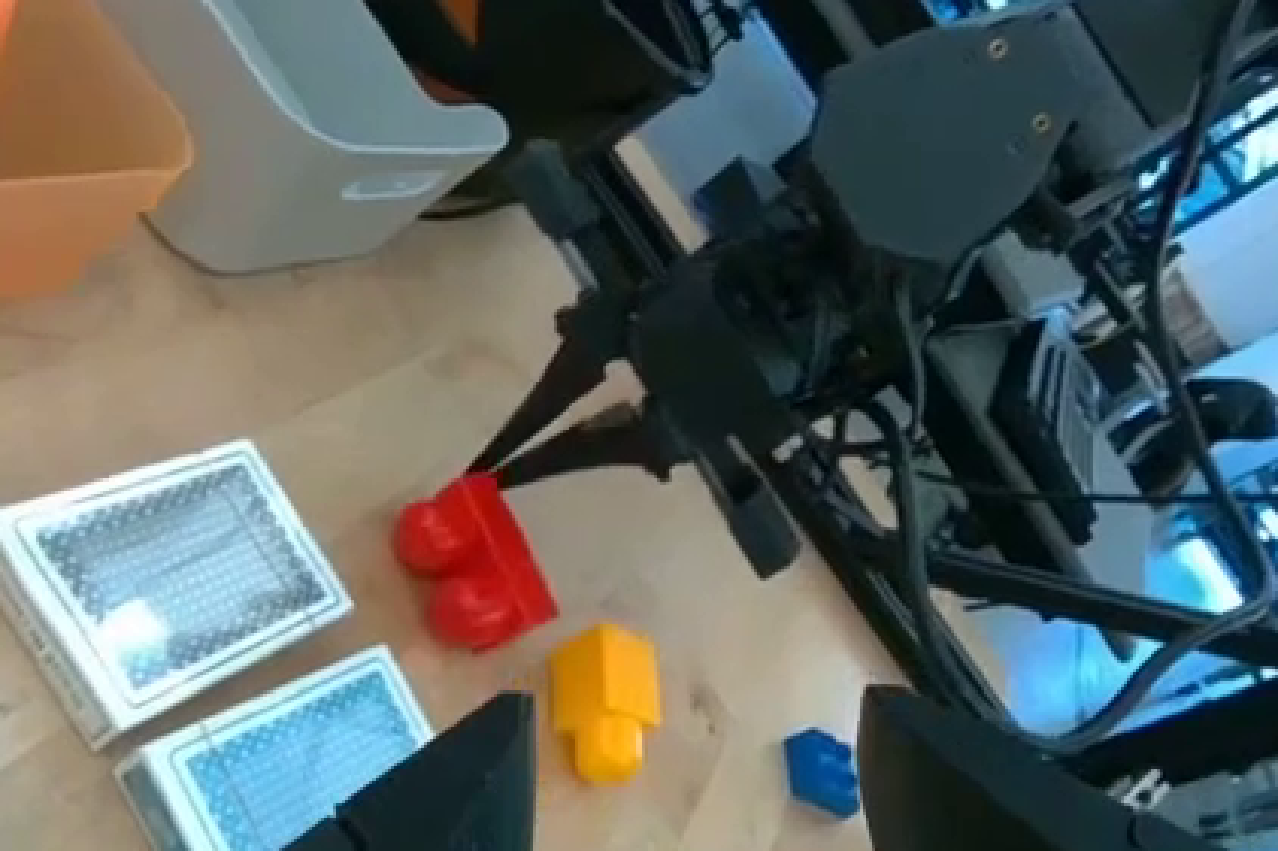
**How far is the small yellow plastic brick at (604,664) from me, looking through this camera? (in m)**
0.385 metres

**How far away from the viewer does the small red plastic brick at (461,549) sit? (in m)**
0.359 metres

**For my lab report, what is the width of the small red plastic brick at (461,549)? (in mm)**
37 millimetres

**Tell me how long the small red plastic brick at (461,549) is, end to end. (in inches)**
2.3 inches

